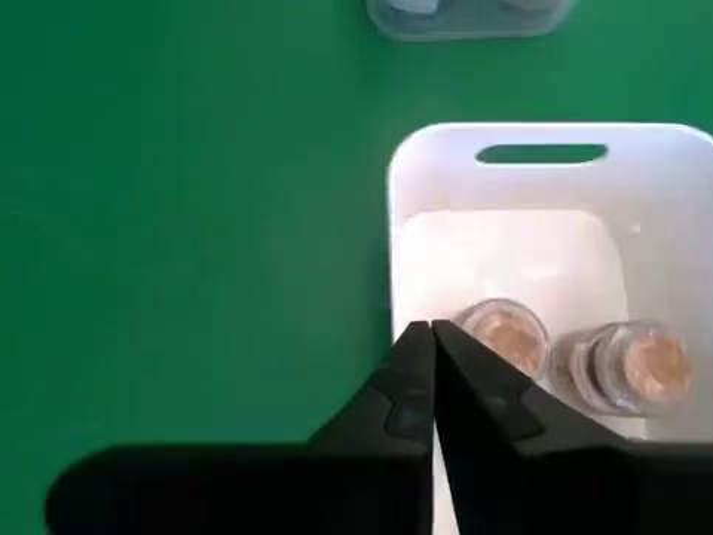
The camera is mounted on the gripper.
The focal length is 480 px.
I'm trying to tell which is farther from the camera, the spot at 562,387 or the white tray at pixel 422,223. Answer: the white tray at pixel 422,223
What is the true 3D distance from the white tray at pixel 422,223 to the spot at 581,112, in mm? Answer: roughly 121 mm
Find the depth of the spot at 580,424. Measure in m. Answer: roughly 0.062 m
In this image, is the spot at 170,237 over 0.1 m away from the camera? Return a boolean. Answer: true
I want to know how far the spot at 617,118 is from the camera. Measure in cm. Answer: roughly 27.6 cm
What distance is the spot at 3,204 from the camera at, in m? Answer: roughly 0.257 m
